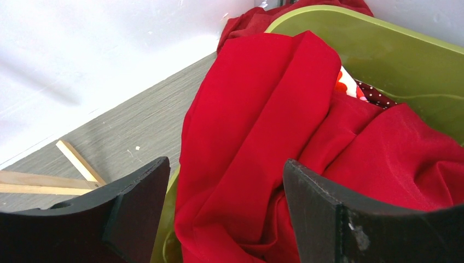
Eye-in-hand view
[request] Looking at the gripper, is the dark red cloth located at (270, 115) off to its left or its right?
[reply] Right
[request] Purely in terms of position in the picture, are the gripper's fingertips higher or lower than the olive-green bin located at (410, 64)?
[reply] Lower
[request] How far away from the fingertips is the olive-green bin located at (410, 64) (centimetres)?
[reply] 28.1 centimetres
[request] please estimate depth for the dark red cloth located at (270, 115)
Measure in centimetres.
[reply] 22.1 centimetres
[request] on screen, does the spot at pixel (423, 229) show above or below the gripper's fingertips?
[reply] Below
